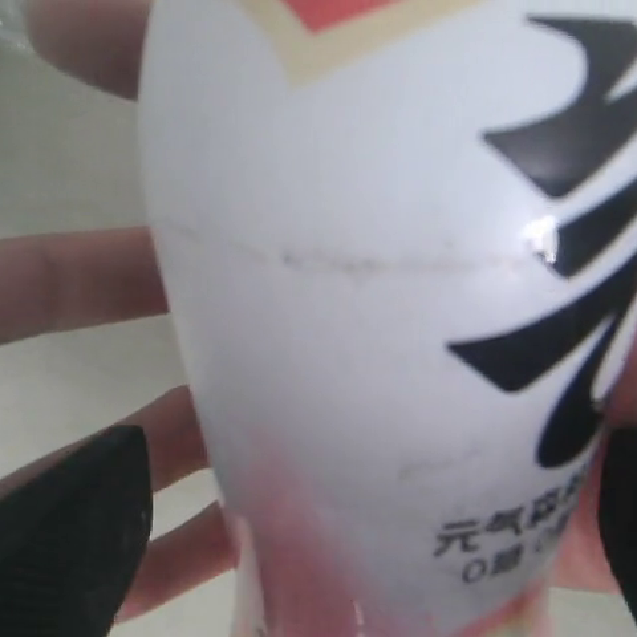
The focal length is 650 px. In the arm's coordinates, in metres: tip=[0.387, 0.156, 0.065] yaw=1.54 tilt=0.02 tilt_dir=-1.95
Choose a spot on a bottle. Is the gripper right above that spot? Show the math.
Bottle: pixel (404, 305)
Going straight down, the gripper lands at: (383, 476)
Error right in the image ≈ 0.001 m
Error up in the image ≈ 0.048 m
Image right, in the arm's axes = (cos(yaw), sin(yaw)) = (cos(1.54), sin(1.54)) = (0.031, 1.000)
Image up, in the arm's axes = (-sin(yaw), cos(yaw)) = (-1.000, 0.031)
Move = error right × image right + error up × image up = 0.001 × (0.031, 1.000) + 0.048 × (-1.000, 0.031) = (-0.048, 0.002) m
New position = tip + move = (0.387, 0.156) + (-0.048, 0.002) = (0.339, 0.158) m
Distance to move = √((-0.048)² + 0.002²) = 0.048 m
Lined up (within 0.02 m)? 0.048 ≥ 0.02, so no
